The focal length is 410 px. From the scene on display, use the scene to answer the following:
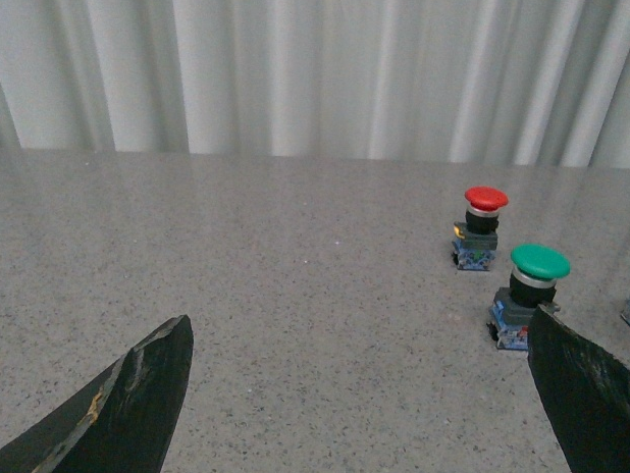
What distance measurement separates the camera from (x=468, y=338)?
12.22 inches

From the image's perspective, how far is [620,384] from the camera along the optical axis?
73 millimetres

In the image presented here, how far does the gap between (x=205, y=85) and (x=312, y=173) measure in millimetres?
223

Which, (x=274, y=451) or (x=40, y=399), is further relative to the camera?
(x=40, y=399)

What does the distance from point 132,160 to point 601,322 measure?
2.133ft

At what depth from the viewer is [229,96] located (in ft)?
2.19

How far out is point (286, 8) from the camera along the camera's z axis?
0.58 meters

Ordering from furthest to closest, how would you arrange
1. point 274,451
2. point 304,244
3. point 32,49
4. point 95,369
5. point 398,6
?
point 32,49
point 398,6
point 304,244
point 95,369
point 274,451

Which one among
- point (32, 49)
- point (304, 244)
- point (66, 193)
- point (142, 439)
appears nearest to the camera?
point (142, 439)

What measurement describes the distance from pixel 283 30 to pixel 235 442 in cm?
55.6

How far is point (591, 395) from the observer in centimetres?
7.8

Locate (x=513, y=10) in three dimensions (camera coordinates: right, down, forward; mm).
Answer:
(288, -328, 588)

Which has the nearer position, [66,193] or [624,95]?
[66,193]

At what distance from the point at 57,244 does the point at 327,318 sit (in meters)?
0.30

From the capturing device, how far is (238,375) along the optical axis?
274 mm

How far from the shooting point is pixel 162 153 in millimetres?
688

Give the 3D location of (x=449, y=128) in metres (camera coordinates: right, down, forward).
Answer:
(0.220, -0.176, 0.666)

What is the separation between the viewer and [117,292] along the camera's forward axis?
35.0 centimetres

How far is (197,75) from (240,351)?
0.49 m

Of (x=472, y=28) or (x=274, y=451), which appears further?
(x=472, y=28)

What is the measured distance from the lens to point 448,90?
64.1 cm

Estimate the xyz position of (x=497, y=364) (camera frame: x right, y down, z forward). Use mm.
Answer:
(131, 92, 288)

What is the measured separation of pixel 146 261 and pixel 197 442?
213mm
